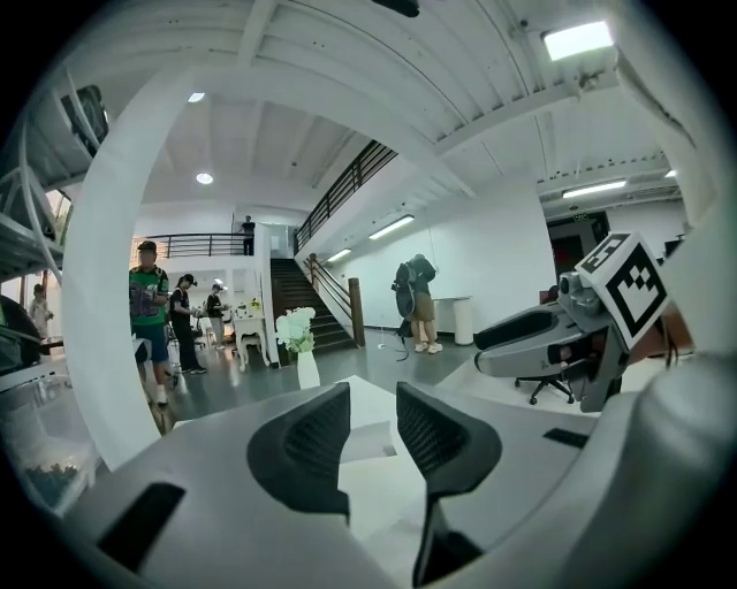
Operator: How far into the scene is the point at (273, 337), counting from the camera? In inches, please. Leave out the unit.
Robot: 90.6
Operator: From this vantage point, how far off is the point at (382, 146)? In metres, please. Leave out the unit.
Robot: 2.358
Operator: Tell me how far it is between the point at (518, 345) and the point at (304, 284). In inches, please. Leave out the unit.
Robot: 189.3
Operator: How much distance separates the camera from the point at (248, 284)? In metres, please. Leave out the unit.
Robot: 4.883
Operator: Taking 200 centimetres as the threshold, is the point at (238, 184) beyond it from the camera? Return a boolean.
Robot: True
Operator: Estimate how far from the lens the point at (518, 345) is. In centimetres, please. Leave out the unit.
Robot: 12.5
